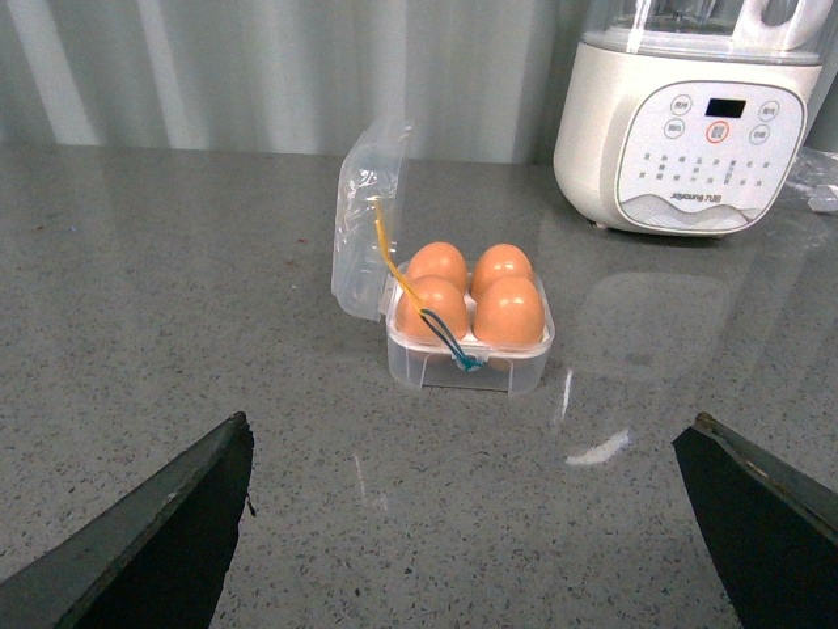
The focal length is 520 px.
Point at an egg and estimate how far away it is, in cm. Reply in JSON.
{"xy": [511, 308], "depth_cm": 29.2}
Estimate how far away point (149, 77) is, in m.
0.676
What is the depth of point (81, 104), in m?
0.692
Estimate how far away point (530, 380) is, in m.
0.308
